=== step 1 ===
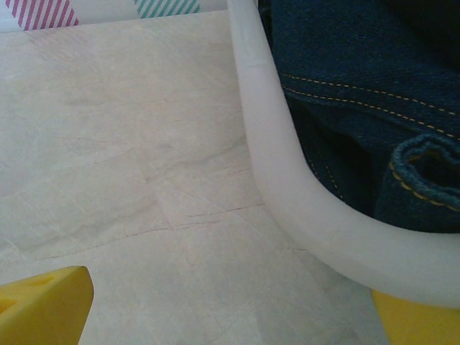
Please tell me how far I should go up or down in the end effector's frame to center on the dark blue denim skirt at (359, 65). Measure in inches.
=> 2.5 in up
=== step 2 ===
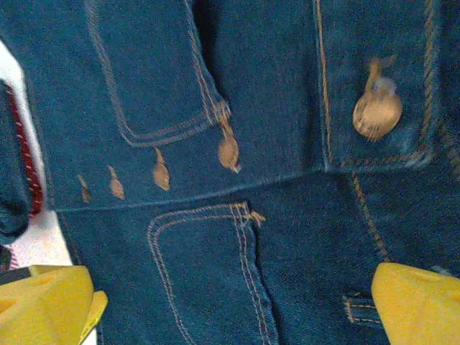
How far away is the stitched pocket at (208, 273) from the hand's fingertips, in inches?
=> 5.0 in
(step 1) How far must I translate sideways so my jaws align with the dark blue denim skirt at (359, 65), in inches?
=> 1.8 in to the right
